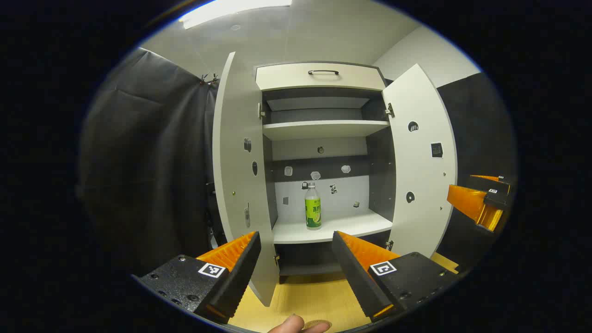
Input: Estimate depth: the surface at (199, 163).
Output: 68.0 cm.
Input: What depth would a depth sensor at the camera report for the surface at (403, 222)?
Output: 36.2 cm.
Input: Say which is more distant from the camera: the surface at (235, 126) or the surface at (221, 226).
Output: The surface at (221, 226).
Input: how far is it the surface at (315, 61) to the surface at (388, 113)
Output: 35.4 cm.
